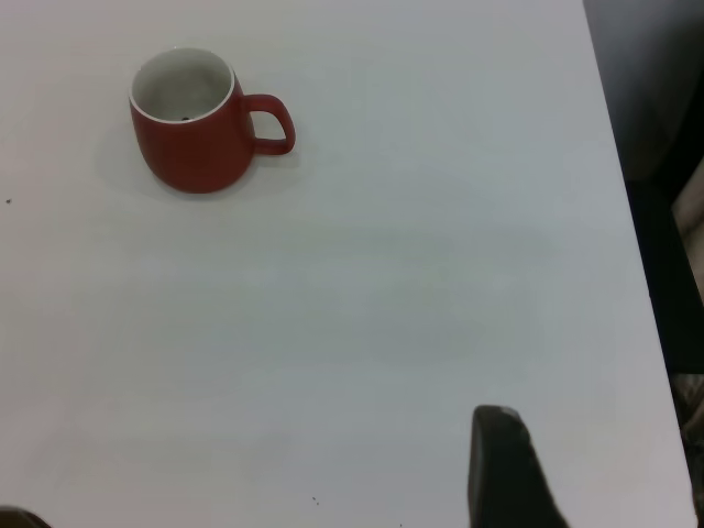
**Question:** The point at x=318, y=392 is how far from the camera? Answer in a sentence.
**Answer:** The point at x=318, y=392 sits about 48 cm away.

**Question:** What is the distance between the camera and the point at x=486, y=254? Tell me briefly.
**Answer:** Somewhere near 54 cm.

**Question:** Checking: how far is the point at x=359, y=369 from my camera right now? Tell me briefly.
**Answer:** 49 cm or so.

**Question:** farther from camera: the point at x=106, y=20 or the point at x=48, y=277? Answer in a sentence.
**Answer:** I think the point at x=106, y=20.

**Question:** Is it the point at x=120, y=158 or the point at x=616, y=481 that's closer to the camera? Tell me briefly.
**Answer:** Going with the point at x=616, y=481.

